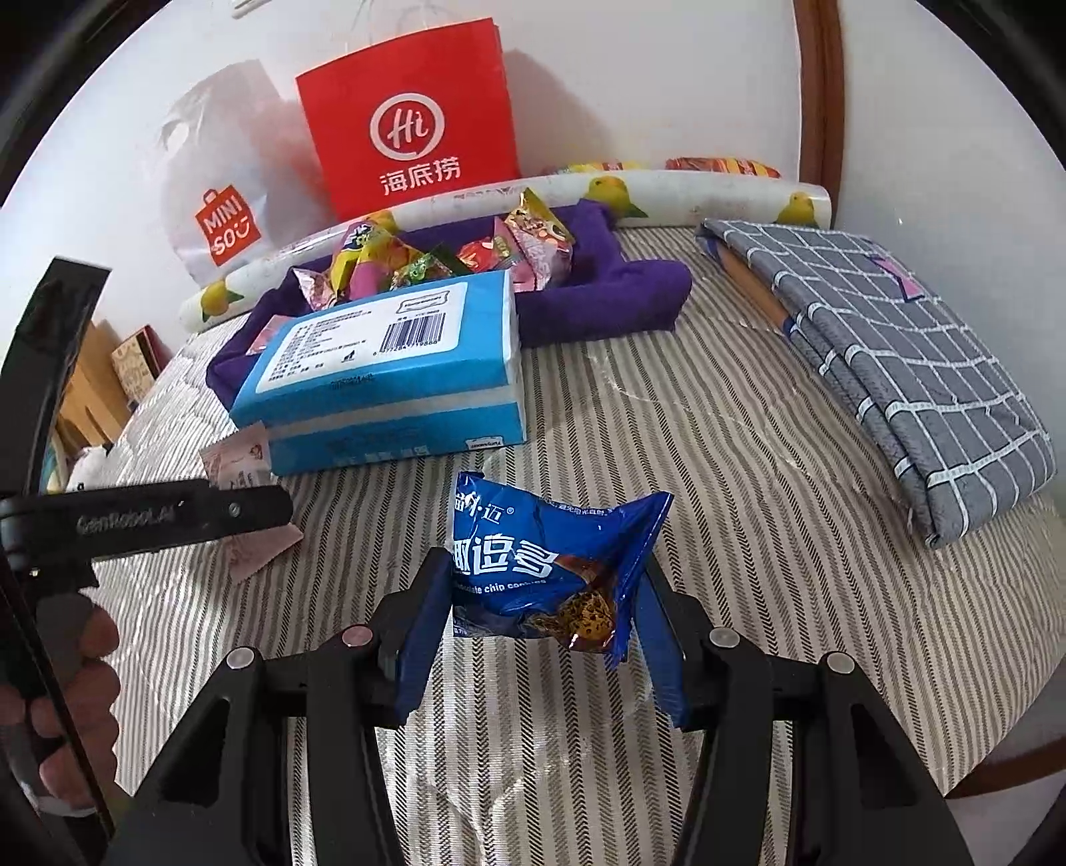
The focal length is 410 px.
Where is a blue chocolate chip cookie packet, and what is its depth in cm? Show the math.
Position in the image: (538, 566)
Edge pixels: (454, 560), (638, 579)
Size in pixels = sqrt((638 - 454)^2 + (579 - 560)^2) = 185 px
Actual size: about 4.9 cm
Depth = focal length * actual size / size in pixels = 410 * 4.9 / 185 = 10.9 cm
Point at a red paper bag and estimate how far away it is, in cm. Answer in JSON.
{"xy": [408, 115], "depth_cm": 31.2}
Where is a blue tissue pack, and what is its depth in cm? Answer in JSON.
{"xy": [416, 371], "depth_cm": 16.6}
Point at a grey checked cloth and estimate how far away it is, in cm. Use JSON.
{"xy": [834, 275], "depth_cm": 25.3}
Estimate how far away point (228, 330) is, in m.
0.393
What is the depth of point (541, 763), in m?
0.111
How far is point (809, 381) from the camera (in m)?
0.218
